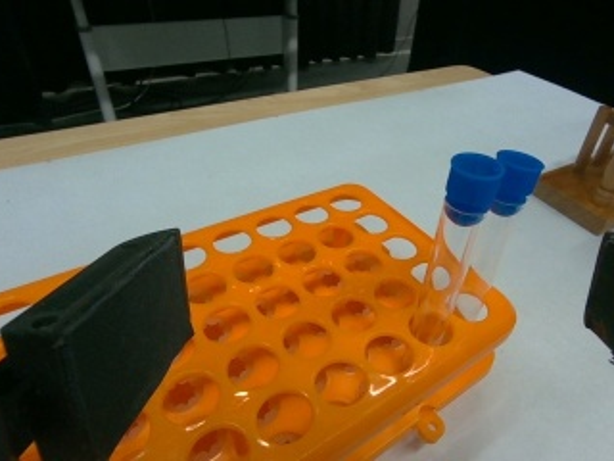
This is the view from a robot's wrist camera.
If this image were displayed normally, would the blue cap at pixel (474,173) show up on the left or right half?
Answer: right
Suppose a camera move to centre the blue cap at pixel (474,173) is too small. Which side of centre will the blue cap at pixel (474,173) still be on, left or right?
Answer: right
